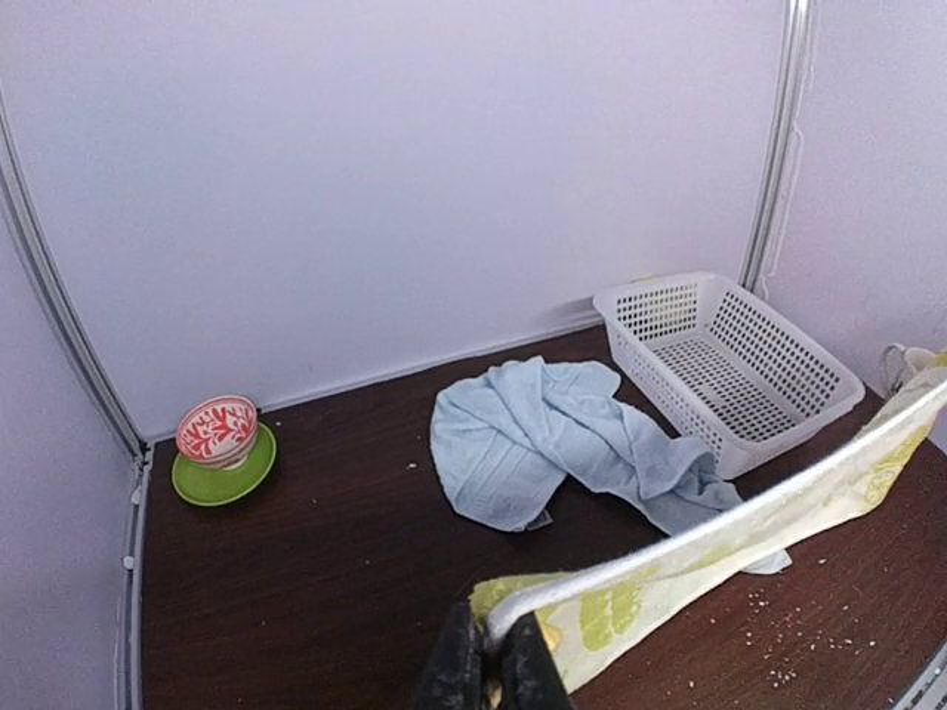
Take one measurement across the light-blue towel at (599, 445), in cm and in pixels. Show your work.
Actual span ~ 32.8 cm
Edge pixels: (431, 442), (704, 447)
Apparent span = sqrt((704 - 431)**2 + (447 - 442)**2) = 273 px
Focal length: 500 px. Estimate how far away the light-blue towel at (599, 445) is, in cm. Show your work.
Depth = focal length * actual span / apparent span = 500 * 32.8 / 273 = 60.1 cm
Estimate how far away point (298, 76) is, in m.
0.480
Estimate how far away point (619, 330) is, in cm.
64.8
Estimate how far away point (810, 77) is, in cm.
66.9
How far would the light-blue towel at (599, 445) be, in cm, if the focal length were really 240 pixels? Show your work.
Depth = focal length * actual span / apparent span = 240 * 32.8 / 273 = 28.8 cm
